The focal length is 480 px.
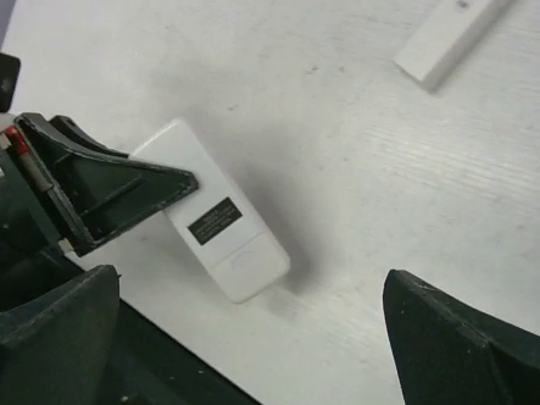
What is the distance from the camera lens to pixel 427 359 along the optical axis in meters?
0.112

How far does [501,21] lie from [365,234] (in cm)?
17.1

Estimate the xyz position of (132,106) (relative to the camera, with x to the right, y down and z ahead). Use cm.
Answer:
(-14.5, -10.0, 50.4)

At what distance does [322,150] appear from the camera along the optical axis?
1.267 ft

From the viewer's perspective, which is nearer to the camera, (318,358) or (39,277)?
(318,358)

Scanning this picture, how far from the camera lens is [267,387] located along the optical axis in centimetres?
38.6

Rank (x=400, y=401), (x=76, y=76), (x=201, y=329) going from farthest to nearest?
1. (x=76, y=76)
2. (x=201, y=329)
3. (x=400, y=401)

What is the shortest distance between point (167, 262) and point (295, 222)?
0.141m

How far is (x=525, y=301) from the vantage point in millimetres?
301

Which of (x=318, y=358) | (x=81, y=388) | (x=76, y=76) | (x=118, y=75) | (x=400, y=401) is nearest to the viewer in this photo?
(x=81, y=388)

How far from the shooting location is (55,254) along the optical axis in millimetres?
534

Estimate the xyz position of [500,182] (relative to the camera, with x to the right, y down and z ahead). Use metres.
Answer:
(0.151, -0.013, 0.317)

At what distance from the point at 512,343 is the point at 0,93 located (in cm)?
34.9

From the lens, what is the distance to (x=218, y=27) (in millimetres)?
456

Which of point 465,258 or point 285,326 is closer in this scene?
point 465,258

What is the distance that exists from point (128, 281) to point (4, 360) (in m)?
0.413

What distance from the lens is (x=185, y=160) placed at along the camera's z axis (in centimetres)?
33.0

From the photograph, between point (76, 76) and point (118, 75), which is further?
point (76, 76)

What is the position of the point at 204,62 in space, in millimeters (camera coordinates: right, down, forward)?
(-63, -133, 460)

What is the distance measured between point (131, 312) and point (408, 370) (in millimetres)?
394

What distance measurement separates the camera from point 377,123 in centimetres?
36.5

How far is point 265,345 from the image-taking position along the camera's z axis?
392 millimetres

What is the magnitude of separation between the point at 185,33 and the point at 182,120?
18.5cm
